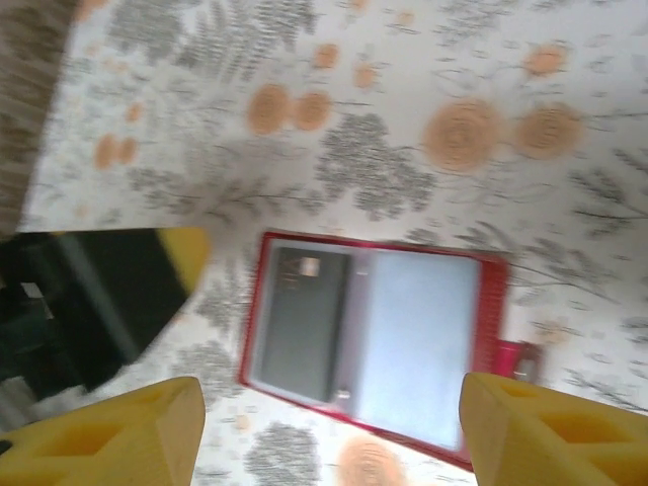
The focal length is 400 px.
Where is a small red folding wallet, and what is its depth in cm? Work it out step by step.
Location: (368, 331)
Edge pixels: (248, 321), (536, 371)
Size in pixels = sqrt((536 - 248)^2 + (371 - 321)^2) = 292 px
Real size: about 17.8 cm
Distance = focal length * real size / size in pixels = 400 * 17.8 / 292 = 24.4 cm
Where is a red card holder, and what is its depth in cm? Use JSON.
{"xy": [493, 354], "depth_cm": 19.2}
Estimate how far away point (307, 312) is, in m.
0.251
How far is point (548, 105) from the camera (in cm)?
19.6
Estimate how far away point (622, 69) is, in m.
0.182
